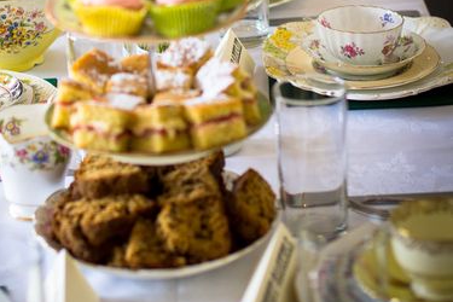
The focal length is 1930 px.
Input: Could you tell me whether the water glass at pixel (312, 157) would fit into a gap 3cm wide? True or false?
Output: False.
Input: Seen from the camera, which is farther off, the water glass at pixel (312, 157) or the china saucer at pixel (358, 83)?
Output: The china saucer.
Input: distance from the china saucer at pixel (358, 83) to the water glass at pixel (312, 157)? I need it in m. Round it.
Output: 0.30m.
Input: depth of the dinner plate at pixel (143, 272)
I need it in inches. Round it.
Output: 70in.
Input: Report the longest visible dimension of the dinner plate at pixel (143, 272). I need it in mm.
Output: 213mm.
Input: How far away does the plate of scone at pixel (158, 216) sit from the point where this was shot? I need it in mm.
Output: 1804mm.
